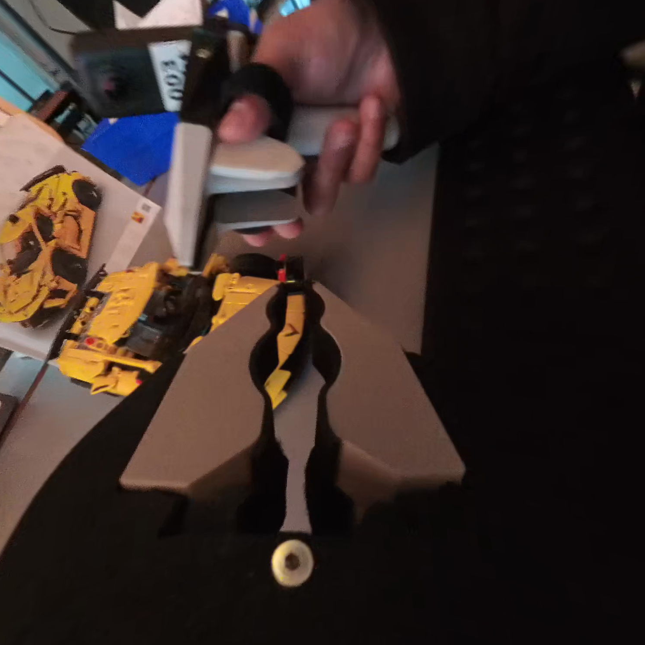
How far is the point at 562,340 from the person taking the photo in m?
0.148

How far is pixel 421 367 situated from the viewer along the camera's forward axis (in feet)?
0.306

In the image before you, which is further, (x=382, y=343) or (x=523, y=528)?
(x=382, y=343)

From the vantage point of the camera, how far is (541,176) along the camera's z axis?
19.0 centimetres

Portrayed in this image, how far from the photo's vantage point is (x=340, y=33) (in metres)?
0.188

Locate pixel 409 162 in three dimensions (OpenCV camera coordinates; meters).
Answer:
(0.069, -0.128, 0.284)

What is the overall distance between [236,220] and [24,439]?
400mm

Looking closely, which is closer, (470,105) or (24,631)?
(24,631)

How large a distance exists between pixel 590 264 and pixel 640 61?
0.159 meters

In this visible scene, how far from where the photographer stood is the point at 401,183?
27.3 centimetres

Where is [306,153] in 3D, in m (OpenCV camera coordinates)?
(-0.010, -0.097, 0.199)

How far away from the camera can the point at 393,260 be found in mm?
239

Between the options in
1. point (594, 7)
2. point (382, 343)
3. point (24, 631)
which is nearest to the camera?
point (24, 631)

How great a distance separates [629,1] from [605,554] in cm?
25.5

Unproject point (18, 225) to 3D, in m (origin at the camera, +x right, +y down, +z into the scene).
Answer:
(-0.359, -0.115, 0.390)

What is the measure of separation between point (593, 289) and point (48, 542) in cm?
19.0

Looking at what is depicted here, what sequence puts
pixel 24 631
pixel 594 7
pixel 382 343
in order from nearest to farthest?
1. pixel 24 631
2. pixel 382 343
3. pixel 594 7

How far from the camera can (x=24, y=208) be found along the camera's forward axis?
0.398 m

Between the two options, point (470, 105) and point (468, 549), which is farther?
point (470, 105)

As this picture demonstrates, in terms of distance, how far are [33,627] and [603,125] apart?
269 mm

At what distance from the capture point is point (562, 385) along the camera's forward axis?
0.140 meters

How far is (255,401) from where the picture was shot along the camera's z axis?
0.263 feet

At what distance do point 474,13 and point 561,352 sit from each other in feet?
0.605
